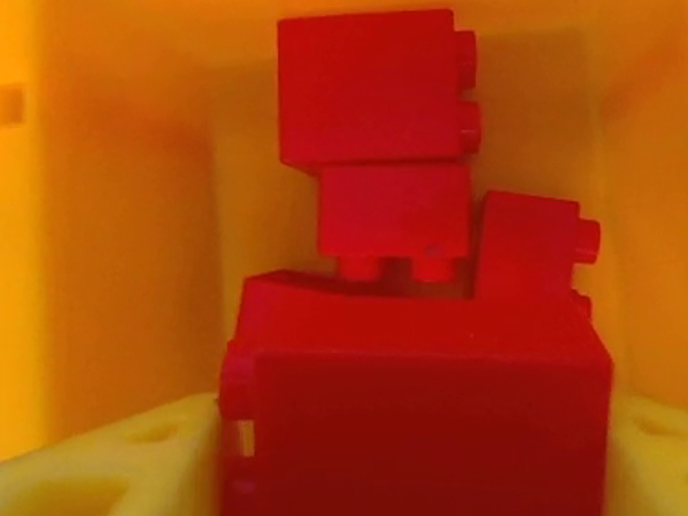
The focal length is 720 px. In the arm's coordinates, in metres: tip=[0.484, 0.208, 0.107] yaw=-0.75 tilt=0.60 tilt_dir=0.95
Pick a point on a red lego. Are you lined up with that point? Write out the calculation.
Red lego: pixel (432, 460)
Spot straight below the gripper: (405, 431)
Gap right in the image ≈ 0.004 m
Gap up in the image ≈ 0.001 m
Image right, in the arm's axes = (cos(yaw), sin(yaw)) = (cos(-0.75), sin(-0.75)) = (0.732, -0.682)
Image up, in the arm's axes = (-sin(yaw), cos(yaw)) = (0.682, 0.732)
Move = gap right · image right + gap up · image up = 0.004 · (0.732, -0.682) + 0.001 · (0.682, 0.732) = (0.004, -0.002) m
Target = tip + move = (0.484, 0.208) + (0.004, -0.002) = (0.488, 0.206) m
Distance to move = √(0.004² + (-0.002)²) = 0.004 m
Lined up (within 0.02 m)? 0.004 < 0.02, so yes
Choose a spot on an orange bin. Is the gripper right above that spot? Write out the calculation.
Orange bin: pixel (112, 178)
Spot straight below the gripper: (405, 431)
Gap right in the image ≈ -0.057 m
Gap up in the image ≈ 0.038 m
Image right, in the arm's axes = (cos(yaw), sin(yaw)) = (cos(-0.75), sin(-0.75)) = (0.732, -0.682)
Image up, in the arm's axes = (-sin(yaw), cos(yaw)) = (0.682, 0.732)
Move = gap right · image right + gap up · image up = -0.057 · (0.732, -0.682) + 0.038 · (0.682, 0.732) = (-0.016, 0.067) m
Target = tip + move = (0.484, 0.208) + (-0.016, 0.067) = (0.468, 0.275) m
Distance to move = √((-0.016)² + 0.067²) = 0.069 m
Lined up (within 0.02 m)? 0.069 ≥ 0.02, so no
